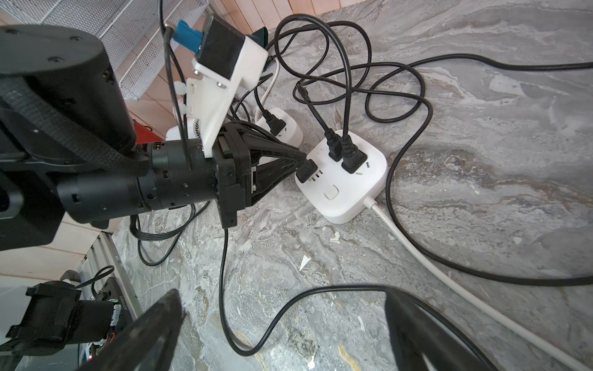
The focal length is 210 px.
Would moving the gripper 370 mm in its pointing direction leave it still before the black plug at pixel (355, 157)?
No.
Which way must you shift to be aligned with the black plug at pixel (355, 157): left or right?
right
